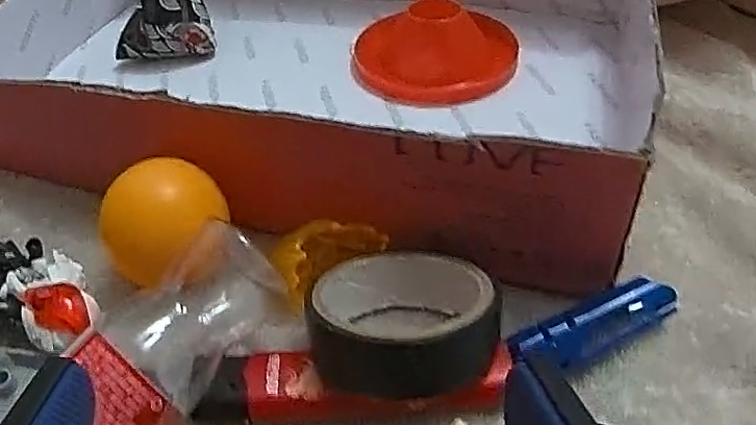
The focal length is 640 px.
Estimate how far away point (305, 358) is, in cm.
16.0
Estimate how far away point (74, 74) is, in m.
0.31
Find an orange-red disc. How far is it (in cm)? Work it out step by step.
Position in the image: (437, 63)
Opposite edges: (351, 51), (520, 51)
Span in pixels = 520 − 351 = 169 px
True span ≈ 7.2 cm
Distance = focal length × true span / span in pixels = 640 × 7.2 / 169 = 27.3 cm
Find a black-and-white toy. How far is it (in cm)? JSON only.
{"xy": [10, 276], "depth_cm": 17.9}
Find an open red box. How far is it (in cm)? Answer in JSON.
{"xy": [510, 214], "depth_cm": 16.2}
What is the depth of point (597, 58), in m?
0.25
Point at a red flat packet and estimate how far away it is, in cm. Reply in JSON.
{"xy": [292, 385], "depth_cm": 15.4}
